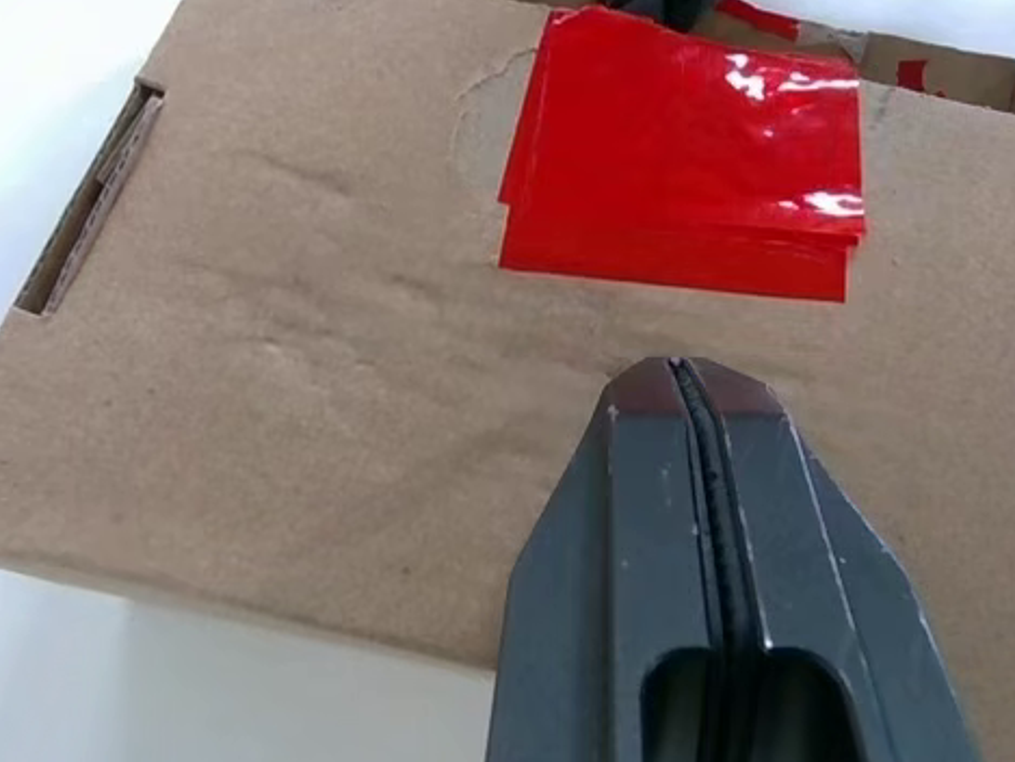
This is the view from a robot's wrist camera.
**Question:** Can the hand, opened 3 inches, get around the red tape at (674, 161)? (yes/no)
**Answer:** yes

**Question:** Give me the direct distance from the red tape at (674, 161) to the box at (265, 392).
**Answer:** 2.4 inches

